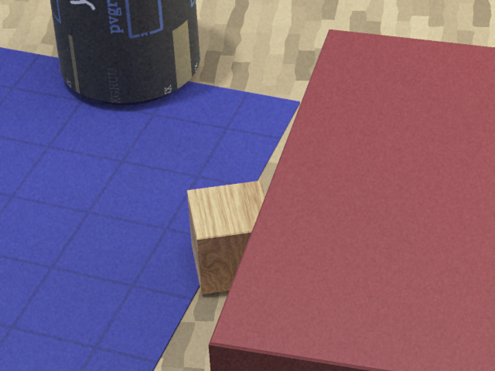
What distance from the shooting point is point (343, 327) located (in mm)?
520

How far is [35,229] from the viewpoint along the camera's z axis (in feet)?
2.34

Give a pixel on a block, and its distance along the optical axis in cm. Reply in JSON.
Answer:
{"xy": [222, 230], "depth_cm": 65.6}

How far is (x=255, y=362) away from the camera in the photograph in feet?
1.70

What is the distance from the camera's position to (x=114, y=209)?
722mm

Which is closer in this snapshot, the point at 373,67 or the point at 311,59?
the point at 373,67

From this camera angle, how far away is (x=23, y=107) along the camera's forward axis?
788 millimetres

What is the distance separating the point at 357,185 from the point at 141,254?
152 millimetres

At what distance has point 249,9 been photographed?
2.803 ft

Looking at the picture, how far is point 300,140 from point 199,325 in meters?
0.11

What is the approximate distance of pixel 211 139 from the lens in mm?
761

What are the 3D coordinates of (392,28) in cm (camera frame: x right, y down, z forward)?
(8.1, -8.7, 83.4)

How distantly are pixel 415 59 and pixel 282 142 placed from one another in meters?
0.13

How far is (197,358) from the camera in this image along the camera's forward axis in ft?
2.12

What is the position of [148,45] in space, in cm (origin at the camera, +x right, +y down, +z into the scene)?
(-5.0, -7.1, 75.9)

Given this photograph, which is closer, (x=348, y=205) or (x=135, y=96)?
(x=348, y=205)

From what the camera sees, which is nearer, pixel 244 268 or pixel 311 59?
pixel 244 268

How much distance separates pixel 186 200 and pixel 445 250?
0.20 meters
